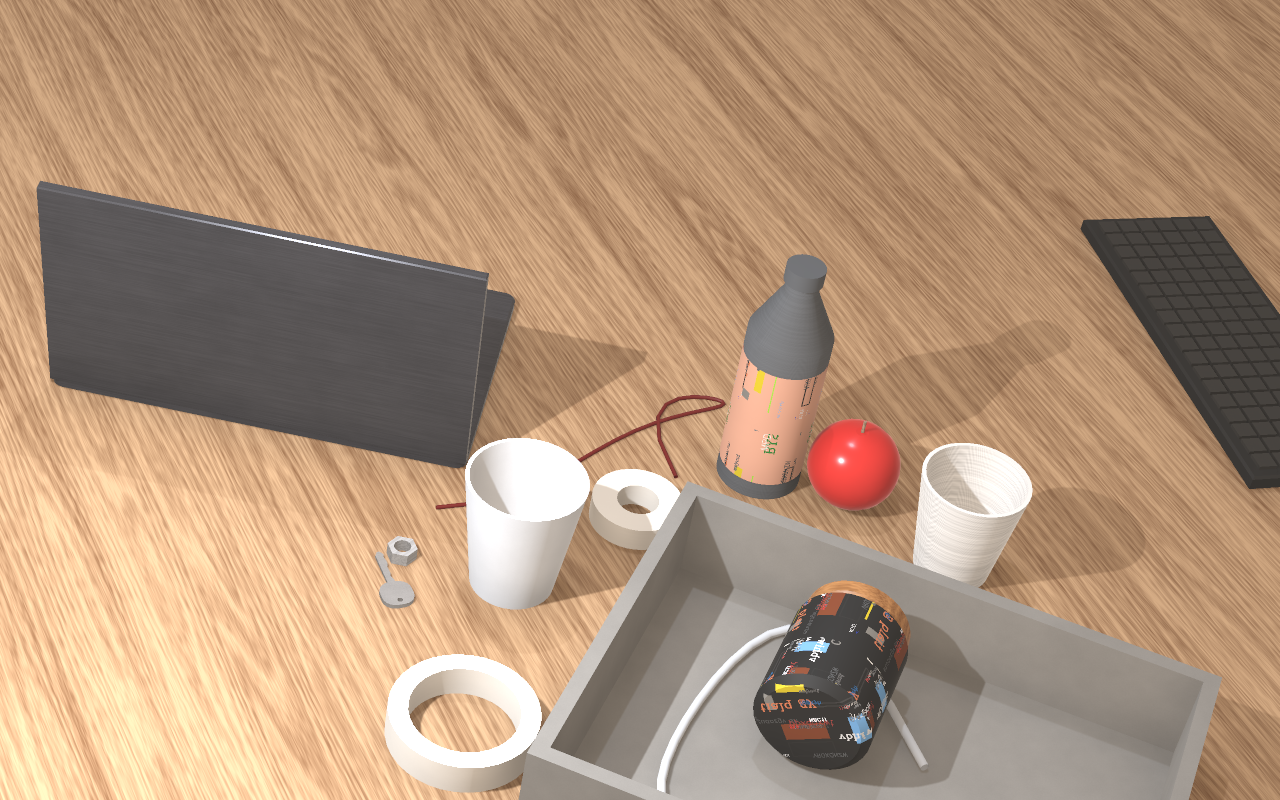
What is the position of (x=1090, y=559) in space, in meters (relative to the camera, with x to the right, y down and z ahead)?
(0.348, 0.123, 1.897)

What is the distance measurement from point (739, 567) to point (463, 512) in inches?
8.30

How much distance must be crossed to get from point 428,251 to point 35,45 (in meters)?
0.45

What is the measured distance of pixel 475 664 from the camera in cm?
167.6

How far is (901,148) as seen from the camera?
2.32 metres

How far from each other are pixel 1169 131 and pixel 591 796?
114.5 cm

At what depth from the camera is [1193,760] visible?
163.7cm

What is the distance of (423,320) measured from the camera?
1753 millimetres

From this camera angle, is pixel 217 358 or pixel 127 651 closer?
pixel 127 651

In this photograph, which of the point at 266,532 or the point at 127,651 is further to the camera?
the point at 266,532

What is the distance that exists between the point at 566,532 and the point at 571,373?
0.935ft

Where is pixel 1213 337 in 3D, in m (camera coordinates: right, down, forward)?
(0.497, -0.054, 2.128)

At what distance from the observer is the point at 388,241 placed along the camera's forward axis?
6.819ft

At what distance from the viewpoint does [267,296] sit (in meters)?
1.76

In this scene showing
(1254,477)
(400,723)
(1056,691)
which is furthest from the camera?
(1254,477)

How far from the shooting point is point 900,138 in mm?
2330

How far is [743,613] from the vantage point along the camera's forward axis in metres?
1.79

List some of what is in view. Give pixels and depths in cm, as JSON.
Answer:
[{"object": "bottle", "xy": [778, 386], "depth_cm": 182.3}]
